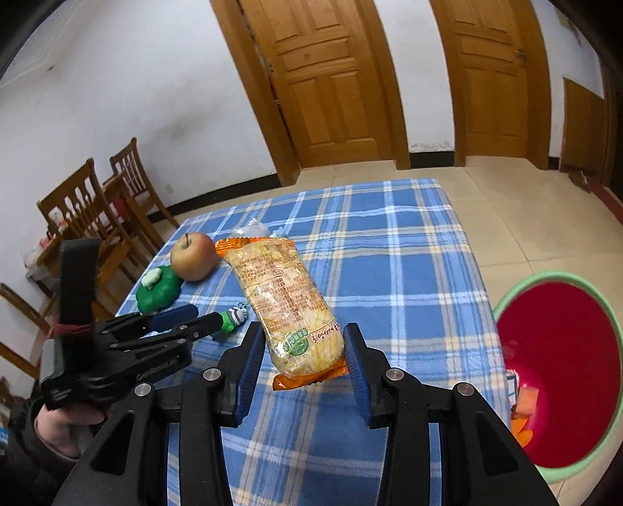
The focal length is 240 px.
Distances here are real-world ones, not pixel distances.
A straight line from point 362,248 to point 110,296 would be 137 cm long.
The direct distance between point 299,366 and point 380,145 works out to 189 cm.
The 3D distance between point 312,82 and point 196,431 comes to 194 cm.
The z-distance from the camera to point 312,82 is 139 cm.
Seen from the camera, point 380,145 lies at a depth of 162 cm.
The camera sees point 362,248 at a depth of 28 cm.
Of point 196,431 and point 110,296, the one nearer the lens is point 196,431.
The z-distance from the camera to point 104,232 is 96 cm.
